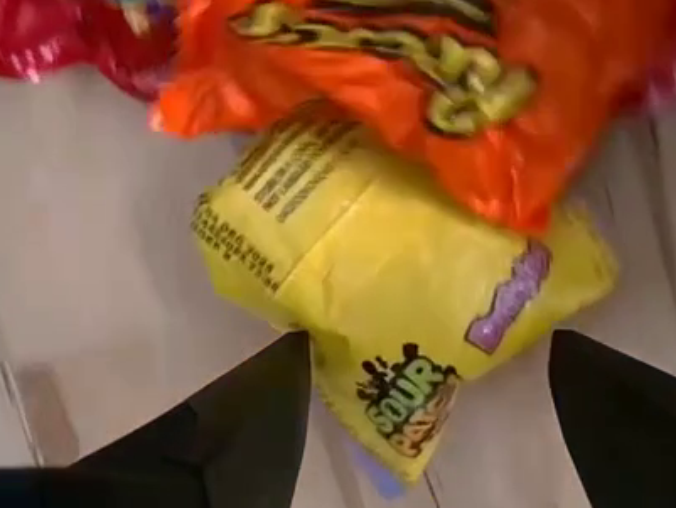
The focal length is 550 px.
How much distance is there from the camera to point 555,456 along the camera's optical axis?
0.114 metres

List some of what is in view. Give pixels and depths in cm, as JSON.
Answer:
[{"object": "red packet", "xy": [56, 24], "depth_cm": 12.4}, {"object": "orange packet", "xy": [461, 41], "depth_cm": 8.7}, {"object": "yellow packet", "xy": [410, 277], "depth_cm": 9.7}]

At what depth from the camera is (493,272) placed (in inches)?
3.71

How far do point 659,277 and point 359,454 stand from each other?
0.252 ft

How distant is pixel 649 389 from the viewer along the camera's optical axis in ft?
0.242

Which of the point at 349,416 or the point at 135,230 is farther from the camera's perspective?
the point at 135,230

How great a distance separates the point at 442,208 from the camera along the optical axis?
0.096 m

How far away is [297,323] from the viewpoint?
0.344 feet

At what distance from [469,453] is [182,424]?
0.242ft

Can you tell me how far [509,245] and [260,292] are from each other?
0.047m

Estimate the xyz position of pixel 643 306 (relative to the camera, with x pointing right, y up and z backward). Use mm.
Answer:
(62, -11, -105)

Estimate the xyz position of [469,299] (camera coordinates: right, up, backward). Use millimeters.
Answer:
(23, -8, -95)

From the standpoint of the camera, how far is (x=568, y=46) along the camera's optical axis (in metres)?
0.085

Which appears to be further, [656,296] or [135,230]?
[135,230]

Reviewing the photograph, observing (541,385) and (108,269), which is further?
(108,269)

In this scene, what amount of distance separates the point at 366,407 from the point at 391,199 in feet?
0.130

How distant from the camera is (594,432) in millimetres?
84

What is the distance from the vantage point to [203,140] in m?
0.131
